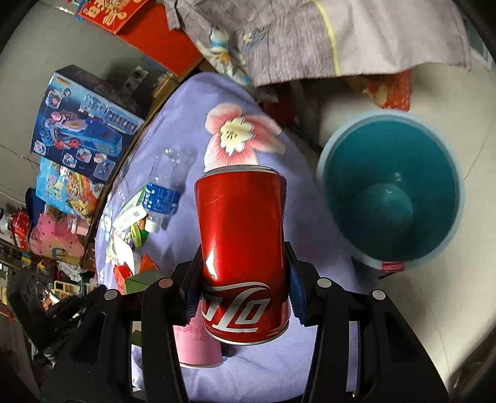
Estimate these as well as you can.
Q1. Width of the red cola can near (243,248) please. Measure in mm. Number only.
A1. 42

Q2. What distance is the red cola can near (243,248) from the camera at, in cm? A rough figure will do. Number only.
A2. 8

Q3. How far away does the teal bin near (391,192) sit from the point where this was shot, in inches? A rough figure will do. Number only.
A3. 13

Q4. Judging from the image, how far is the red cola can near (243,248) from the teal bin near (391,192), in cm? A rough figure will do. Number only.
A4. 42

